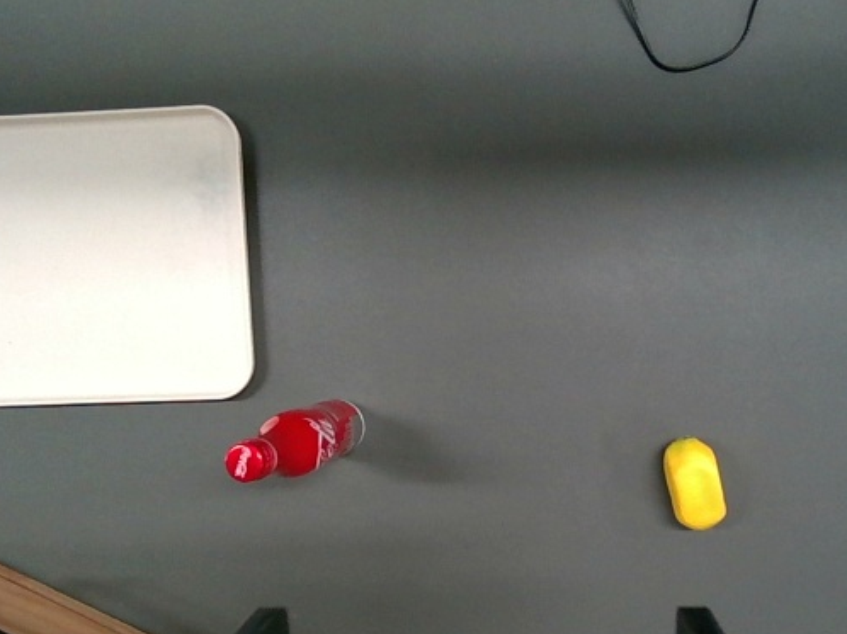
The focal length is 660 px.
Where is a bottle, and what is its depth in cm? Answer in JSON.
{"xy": [298, 441], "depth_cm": 48.1}
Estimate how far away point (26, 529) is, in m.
0.636
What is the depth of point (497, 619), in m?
0.620
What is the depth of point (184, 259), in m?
0.608
